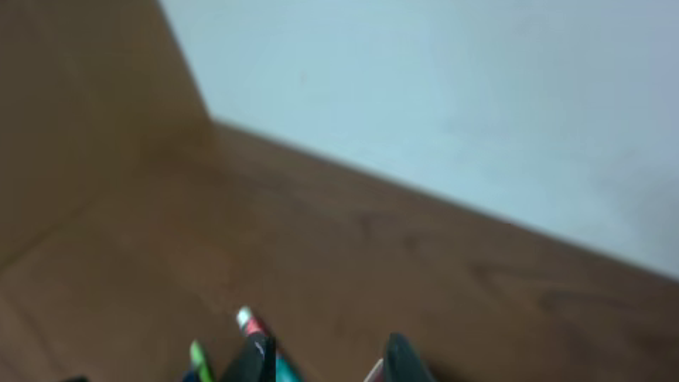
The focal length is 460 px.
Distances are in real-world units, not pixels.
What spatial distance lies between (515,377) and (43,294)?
0.731 metres

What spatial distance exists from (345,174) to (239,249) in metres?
0.227

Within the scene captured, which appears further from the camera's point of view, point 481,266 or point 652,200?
point 481,266

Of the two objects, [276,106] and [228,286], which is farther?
[276,106]

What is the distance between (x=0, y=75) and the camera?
2.397ft

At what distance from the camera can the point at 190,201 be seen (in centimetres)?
84.7

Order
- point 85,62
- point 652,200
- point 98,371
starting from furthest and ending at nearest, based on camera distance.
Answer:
point 85,62
point 98,371
point 652,200

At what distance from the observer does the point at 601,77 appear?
1.509 ft

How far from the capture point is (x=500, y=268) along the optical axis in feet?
2.027

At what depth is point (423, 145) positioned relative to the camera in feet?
2.258

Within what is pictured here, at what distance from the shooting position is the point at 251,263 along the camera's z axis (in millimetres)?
706

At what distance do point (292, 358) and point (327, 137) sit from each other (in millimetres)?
407

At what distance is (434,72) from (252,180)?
0.412 m

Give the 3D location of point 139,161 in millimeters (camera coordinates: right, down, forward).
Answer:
(-431, -62, 974)

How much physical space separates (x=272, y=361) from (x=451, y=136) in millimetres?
590

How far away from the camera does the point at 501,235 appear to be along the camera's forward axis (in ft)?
2.149

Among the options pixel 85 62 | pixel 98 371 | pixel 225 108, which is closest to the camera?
pixel 98 371

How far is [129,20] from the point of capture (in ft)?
2.847

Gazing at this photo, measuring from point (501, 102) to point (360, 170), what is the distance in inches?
12.41

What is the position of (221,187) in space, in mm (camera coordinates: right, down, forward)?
(-223, -6, 862)

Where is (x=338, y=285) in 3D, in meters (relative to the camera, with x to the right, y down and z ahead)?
(-0.001, 0.133, 0.645)

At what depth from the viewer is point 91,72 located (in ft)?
2.761
